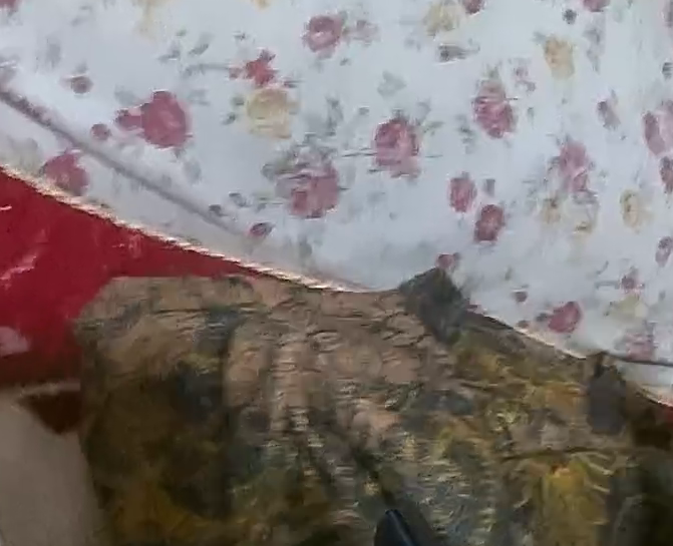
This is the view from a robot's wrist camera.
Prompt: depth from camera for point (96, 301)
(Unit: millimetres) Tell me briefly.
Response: Looking through the camera, point (96, 301) is about 189 millimetres away.

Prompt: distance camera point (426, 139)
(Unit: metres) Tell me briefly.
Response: In camera coordinates, point (426, 139) has a depth of 0.306 metres.

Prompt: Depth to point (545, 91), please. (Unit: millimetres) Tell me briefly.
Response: From the lens, point (545, 91) is about 323 millimetres away.

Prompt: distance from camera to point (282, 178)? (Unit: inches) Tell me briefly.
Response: Looking through the camera, point (282, 178) is about 11.4 inches away.

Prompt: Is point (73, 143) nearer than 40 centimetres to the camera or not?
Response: Yes.

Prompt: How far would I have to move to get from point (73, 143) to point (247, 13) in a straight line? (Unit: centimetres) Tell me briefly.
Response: The vector from point (73, 143) to point (247, 13) has a length of 9.9 centimetres.

